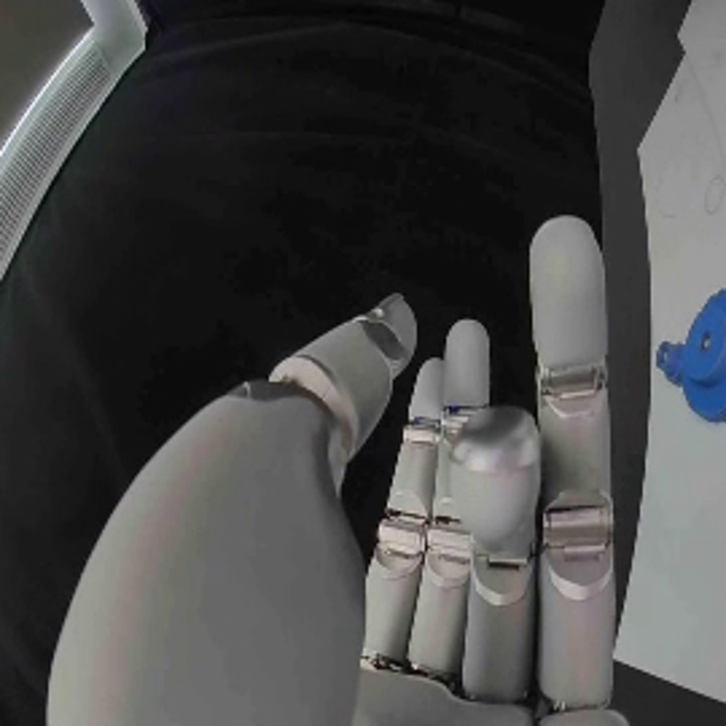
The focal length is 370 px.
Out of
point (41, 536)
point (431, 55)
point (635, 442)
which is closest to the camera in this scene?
point (635, 442)

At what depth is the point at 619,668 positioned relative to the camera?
16.7 centimetres

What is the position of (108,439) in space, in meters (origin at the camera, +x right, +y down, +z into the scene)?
(-0.478, 0.097, 0.577)

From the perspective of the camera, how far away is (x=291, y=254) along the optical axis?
654 millimetres

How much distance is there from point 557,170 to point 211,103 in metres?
0.84

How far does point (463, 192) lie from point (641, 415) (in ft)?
1.65

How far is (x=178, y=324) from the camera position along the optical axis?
2.081 feet

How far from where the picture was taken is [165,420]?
57.6cm

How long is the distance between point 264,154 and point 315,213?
200mm

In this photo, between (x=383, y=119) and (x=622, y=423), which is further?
(x=383, y=119)

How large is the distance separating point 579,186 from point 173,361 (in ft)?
2.84

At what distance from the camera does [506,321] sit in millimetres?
599

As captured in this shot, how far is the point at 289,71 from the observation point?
0.85m

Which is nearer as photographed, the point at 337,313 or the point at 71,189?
the point at 337,313

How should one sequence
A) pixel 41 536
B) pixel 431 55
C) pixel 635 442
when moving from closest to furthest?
pixel 635 442
pixel 41 536
pixel 431 55

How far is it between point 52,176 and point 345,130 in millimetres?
949

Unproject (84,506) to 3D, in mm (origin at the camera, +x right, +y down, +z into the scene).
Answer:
(-531, 197, 542)

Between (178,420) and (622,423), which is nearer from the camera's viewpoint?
(622,423)

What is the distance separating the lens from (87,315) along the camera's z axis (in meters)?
0.67

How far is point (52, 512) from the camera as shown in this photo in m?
0.55

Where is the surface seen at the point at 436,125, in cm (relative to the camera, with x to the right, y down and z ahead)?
(15.9, -41.2, 73.4)

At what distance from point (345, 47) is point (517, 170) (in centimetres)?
52.0

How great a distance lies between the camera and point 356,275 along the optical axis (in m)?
0.62
